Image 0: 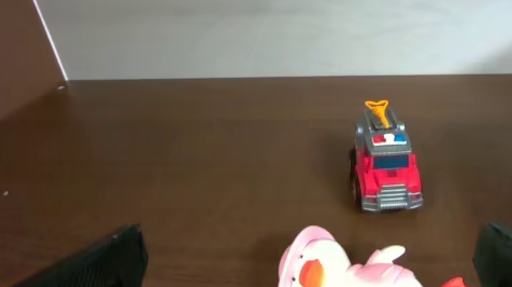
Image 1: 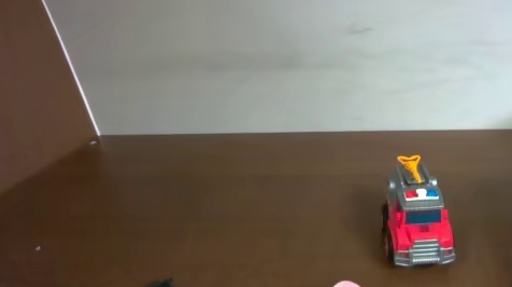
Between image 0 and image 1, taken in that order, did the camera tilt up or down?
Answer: up
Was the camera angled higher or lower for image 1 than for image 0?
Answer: higher
